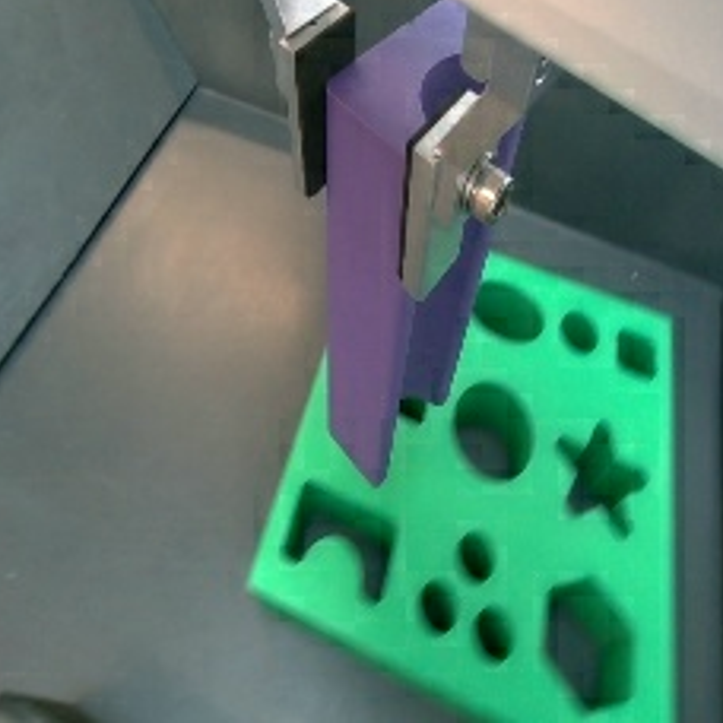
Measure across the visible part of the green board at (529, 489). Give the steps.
Physical span ≈ 24.2 cm
Endpoints: (280, 489), (673, 489)
Apparent span = 673 - 280 = 393 px
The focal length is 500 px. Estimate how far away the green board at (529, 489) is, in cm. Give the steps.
Distance from the camera = focal length × physical span / apparent span = 500 × 24.2 / 393 = 30.8 cm
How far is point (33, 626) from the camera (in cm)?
31.3
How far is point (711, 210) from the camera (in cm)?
39.5
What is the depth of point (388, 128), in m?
0.126
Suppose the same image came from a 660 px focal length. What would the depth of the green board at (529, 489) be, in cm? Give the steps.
Distance from the camera = focal length × physical span / apparent span = 660 × 24.2 / 393 = 40.6 cm
